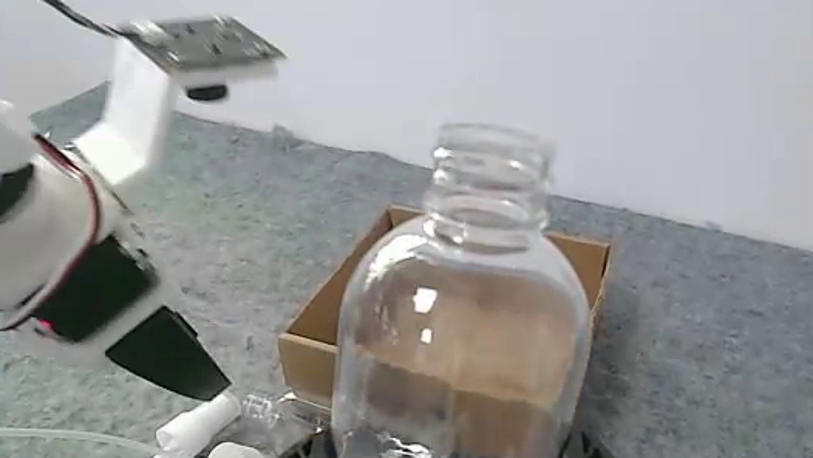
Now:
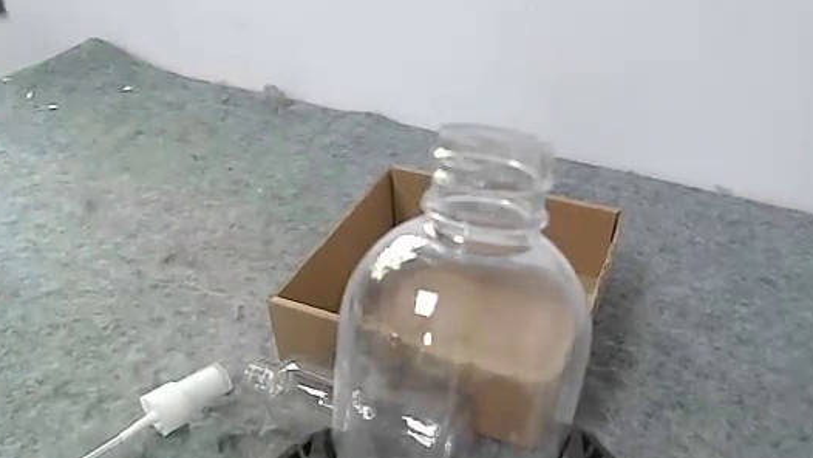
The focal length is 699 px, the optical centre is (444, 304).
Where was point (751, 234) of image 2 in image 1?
[740, 268]
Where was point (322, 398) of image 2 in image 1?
hidden
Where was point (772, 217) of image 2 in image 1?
[759, 252]
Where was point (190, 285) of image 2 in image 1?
[201, 316]
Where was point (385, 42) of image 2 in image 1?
[388, 86]
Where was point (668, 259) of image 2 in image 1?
[660, 292]
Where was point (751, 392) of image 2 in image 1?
[741, 418]
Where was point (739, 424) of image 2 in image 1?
[729, 450]
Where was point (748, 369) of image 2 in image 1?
[738, 396]
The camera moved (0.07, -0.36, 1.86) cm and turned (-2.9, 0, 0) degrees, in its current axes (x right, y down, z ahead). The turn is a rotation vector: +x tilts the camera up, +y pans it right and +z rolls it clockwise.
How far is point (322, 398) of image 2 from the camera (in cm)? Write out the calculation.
Match in image 1: hidden, so can't triangulate
Estimated depth: about 36.1 cm
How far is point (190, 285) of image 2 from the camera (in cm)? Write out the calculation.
Match in image 1: (201, 316)
Lens distortion: small
With the camera's turn undone = (201, 316) rotated by (2.9, 0, 0) degrees = (201, 281)
Shift in x = 201 - 190 = 11 px
Pixels from centre = 201 - 444 = -243 px
Depth = (focal length * move right - pixels from centre * move ahead) / shift = (699 * 0.07 - (-243) * 1.86) / 11 = (48.93 - (-451.98)) / 11 = 500.91 / 11 = 45.5 cm
